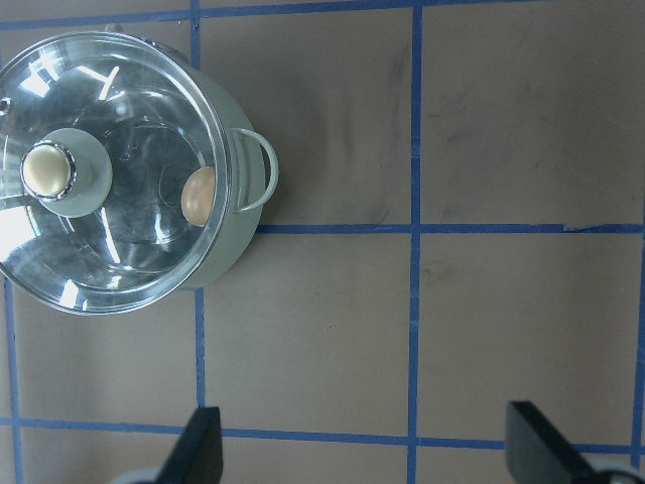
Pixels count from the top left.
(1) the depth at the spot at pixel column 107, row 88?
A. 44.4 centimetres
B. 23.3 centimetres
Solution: A
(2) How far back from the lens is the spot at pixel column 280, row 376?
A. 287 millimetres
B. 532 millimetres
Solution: B
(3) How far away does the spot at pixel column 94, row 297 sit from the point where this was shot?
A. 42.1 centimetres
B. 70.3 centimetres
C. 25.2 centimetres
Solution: A
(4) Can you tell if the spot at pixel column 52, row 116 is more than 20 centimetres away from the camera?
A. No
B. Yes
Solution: B
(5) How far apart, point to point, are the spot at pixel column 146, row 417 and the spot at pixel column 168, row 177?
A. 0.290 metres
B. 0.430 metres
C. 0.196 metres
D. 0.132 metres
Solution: A
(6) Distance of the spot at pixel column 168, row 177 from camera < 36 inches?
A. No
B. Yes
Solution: B
